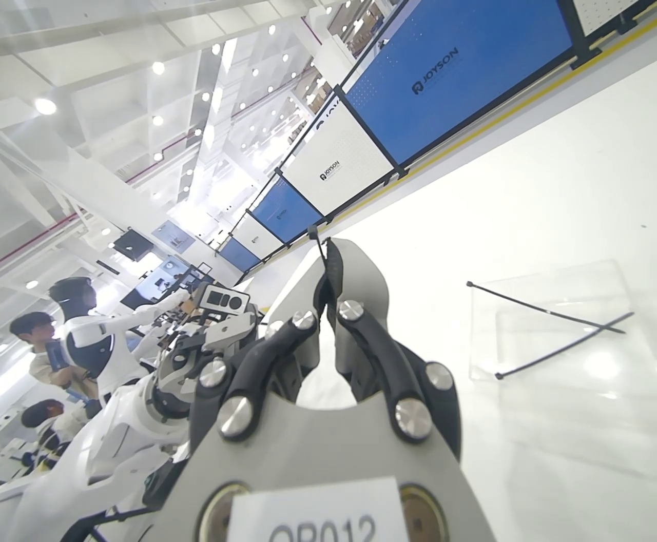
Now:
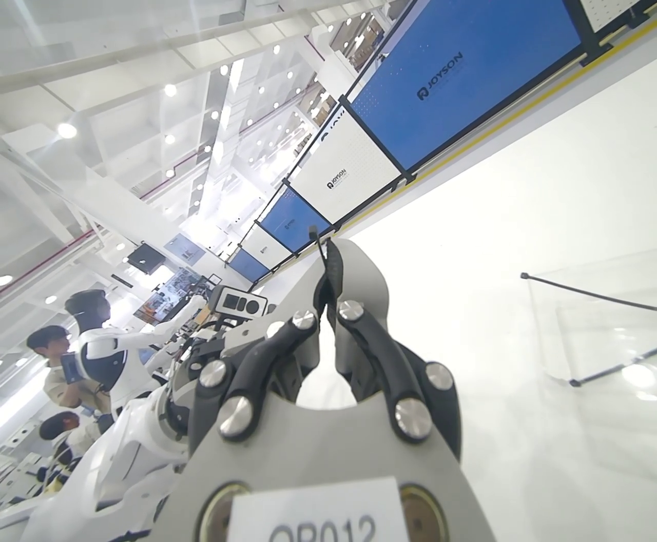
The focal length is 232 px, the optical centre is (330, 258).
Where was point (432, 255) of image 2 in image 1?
[406, 257]
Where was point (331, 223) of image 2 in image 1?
[323, 214]
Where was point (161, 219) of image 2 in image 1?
[149, 205]
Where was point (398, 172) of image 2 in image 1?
[391, 166]
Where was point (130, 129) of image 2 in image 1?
[114, 108]
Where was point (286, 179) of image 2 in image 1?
[279, 169]
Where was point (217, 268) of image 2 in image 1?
[207, 256]
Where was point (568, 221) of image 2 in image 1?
[519, 235]
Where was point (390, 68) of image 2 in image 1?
[388, 56]
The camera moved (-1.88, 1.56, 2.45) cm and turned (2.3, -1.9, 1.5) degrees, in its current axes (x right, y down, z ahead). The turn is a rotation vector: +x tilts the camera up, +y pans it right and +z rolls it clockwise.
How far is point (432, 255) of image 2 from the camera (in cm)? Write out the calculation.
Same point in image 1: (406, 257)
Lens distortion: small
Corrected for the turn = (406, 257) rotated by (-2.3, 1.9, -1.5) degrees = (415, 264)
Parallax in x = 415 - 432 = -17 px
Pixels from centre = 415 - 330 = 85 px
Depth = (focal length * move right - pixels from centre * move ahead) / parallax = (232 * (-1.88) - 85 * 2.45) / (-17) = (-436.16 - 208.25) / (-17) = -644.41 / (-17) = 37.9 cm
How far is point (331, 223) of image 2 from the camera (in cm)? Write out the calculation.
Same point in image 1: (323, 214)
Lens distortion: small
Corrected for the turn = (323, 214) rotated by (-2.3, 1.9, -1.5) degrees = (330, 224)
Parallax in x = 330 - 331 = -1 px, too small to triangulate
Depth ≈ 338.6 cm
